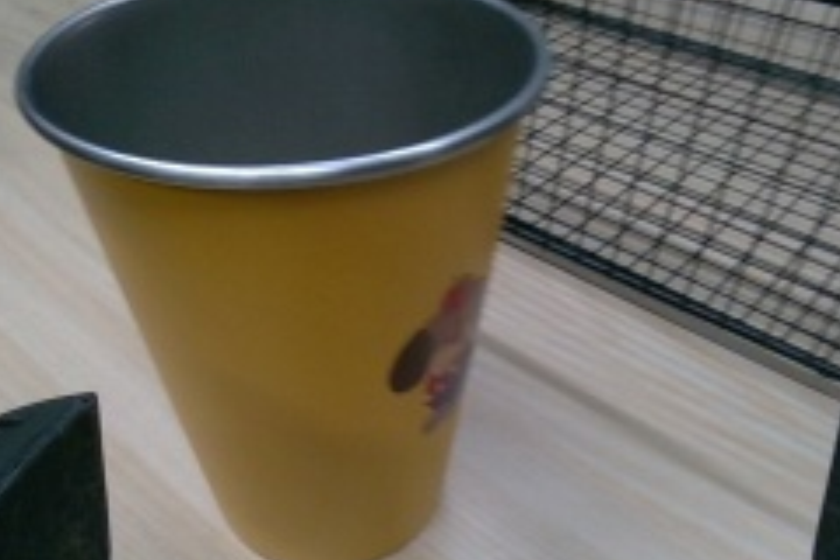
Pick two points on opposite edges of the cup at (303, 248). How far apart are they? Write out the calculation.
True size: about 7.0 cm
Edges: (140, 331), (515, 141)
Size in pixels = sqrt((515 - 140)^2 + (331 - 141)^2) = 420 px
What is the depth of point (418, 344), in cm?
13.2
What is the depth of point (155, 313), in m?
0.126
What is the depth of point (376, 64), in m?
0.162
